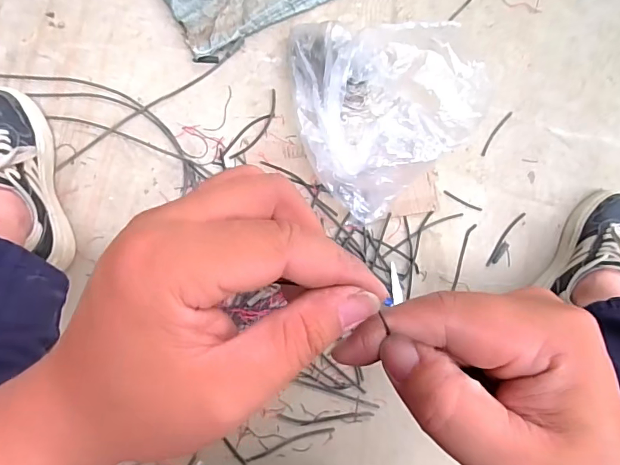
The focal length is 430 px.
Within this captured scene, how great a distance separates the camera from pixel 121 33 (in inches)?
26.75

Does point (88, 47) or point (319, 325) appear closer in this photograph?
point (319, 325)

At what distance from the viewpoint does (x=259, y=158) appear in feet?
2.22

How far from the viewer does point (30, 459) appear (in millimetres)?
139

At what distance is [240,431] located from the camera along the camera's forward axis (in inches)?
25.27

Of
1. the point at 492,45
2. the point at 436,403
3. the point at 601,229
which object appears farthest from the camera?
the point at 492,45

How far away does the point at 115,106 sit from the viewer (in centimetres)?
66.5

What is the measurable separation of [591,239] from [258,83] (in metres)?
0.57

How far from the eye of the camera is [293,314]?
5.60 inches

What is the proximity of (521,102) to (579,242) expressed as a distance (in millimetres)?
257

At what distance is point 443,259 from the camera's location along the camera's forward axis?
70.1cm

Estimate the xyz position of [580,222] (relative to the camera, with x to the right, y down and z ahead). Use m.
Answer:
(0.448, -0.017, 0.717)

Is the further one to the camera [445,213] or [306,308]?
[445,213]

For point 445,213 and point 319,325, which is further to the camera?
point 445,213

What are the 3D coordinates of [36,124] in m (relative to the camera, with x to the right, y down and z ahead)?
(-0.399, -0.157, 0.633)

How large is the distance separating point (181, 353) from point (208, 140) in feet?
1.94

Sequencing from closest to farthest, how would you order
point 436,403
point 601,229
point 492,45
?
1. point 436,403
2. point 601,229
3. point 492,45

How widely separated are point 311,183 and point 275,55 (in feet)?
0.72

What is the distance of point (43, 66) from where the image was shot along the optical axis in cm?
65.9

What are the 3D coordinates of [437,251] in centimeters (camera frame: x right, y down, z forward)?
(20.5, 3.1, 70.0)

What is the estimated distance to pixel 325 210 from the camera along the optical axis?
2.244 ft

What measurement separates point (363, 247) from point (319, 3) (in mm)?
412

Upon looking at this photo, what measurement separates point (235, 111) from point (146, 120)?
13.5cm
